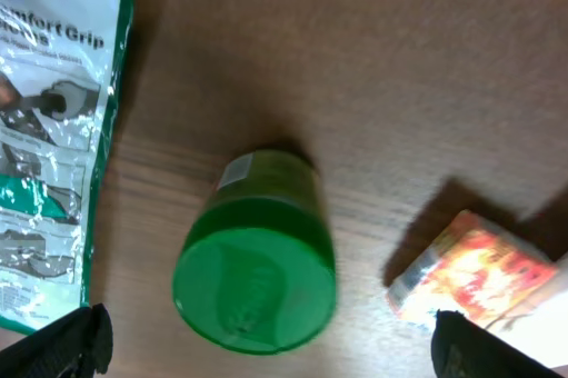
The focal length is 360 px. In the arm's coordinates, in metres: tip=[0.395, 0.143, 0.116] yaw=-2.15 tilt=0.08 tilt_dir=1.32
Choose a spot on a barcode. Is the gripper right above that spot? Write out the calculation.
Barcode: pixel (236, 172)
Going straight down, the gripper lands at: (269, 251)
Offset right in the picture ~ -0.020 m
Offset up in the picture ~ 0.008 m
Picture right, in the arm's axes = (cos(yaw), sin(yaw)) = (cos(-2.15), sin(-2.15)) = (-0.547, -0.837)
Picture up, in the arm's axes = (-sin(yaw), cos(yaw)) = (0.837, -0.547)
Move = offset right * picture right + offset up * picture up = -0.020 * (-0.547, -0.837) + 0.008 * (0.837, -0.547) = (0.018, 0.012) m
New position = tip + move = (0.395, 0.143) + (0.018, 0.012) = (0.413, 0.155) m
Distance to move = sqrt(0.018**2 + 0.012**2) = 0.022 m
Lined up (within 0.02 m)? 0.022 >= 0.02, so no
